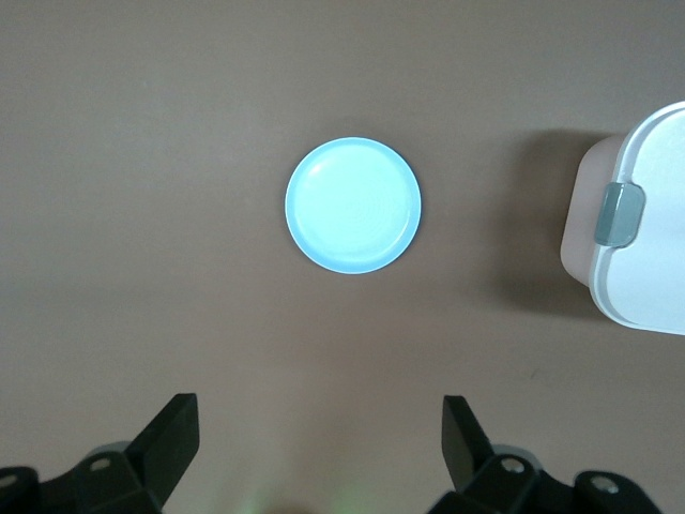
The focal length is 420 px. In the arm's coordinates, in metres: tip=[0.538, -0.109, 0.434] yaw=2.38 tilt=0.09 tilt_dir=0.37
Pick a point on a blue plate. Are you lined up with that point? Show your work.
Blue plate: at (353, 197)
Going straight down, the gripper lands at: (350, 253)
Error right in the picture: about 0.005 m
Error up in the picture: about 0.078 m
Picture right, in the arm's axes = (cos(yaw), sin(yaw)) = (cos(2.38), sin(2.38)) = (-0.724, 0.690)
Picture up, in the arm's axes = (-sin(yaw), cos(yaw)) = (-0.690, -0.724)
Move = error right * picture right + error up * picture up = 0.005 * (-0.724, 0.690) + 0.078 * (-0.690, -0.724) = (-0.057, -0.053) m
Goal = tip + move = (0.538, -0.109) + (-0.057, -0.053) = (0.481, -0.162) m
Distance to move = sqrt((-0.057)^2 + (-0.053)^2) = 0.078 m
Lined up (within 0.02 m)? 0.078 >= 0.02, so no
